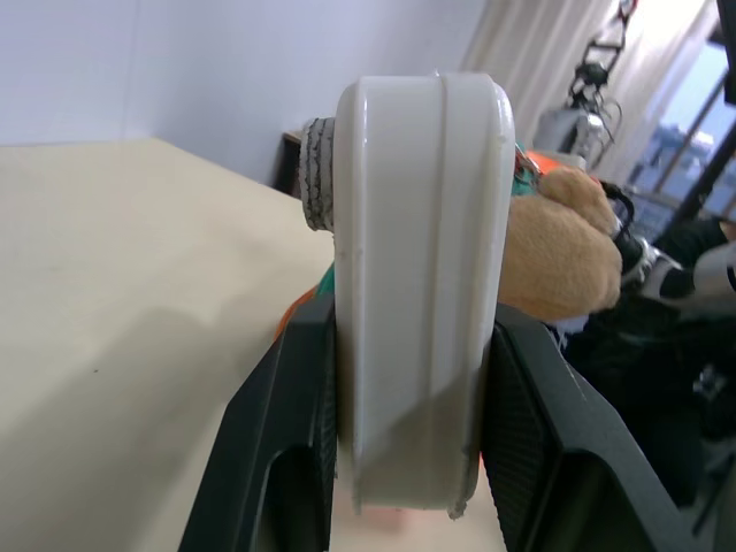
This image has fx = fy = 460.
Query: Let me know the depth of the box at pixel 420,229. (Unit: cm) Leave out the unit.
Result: 6.9
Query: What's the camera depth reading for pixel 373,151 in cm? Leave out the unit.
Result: 6.9
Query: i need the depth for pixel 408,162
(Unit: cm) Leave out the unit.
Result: 6.9
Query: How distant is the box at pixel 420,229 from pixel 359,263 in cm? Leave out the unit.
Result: 1.1
